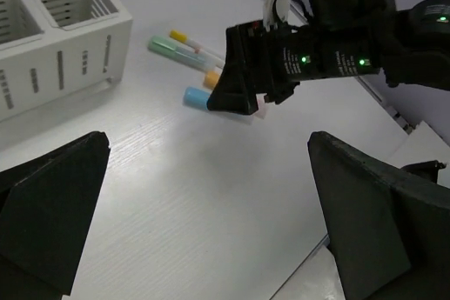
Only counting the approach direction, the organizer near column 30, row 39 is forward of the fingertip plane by 18.8 cm.
